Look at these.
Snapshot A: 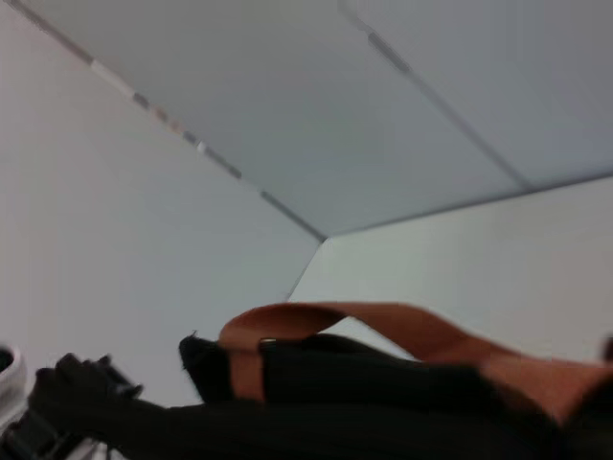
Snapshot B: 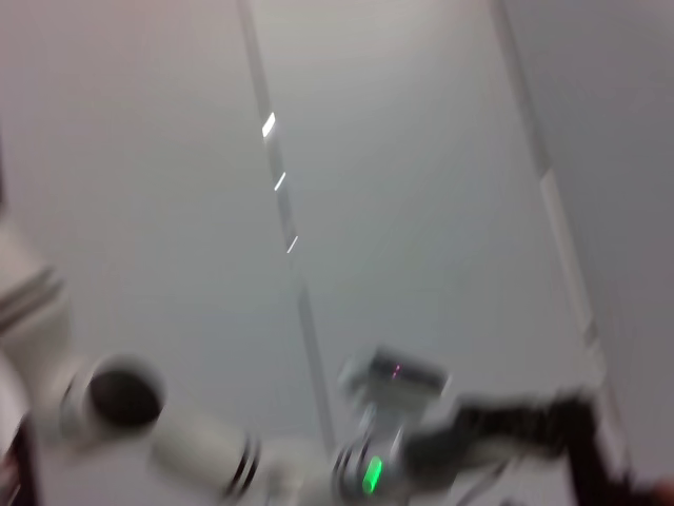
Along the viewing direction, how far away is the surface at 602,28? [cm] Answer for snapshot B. 82.5
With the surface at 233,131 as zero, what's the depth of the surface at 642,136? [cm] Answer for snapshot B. -16.1
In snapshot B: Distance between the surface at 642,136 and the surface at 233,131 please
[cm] 55.2
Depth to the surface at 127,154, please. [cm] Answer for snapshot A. 79.3
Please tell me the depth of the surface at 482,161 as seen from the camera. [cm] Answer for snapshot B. 96.8
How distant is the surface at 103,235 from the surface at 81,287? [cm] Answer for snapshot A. 7.2
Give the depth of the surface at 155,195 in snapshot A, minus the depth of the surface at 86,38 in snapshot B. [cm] -14.5
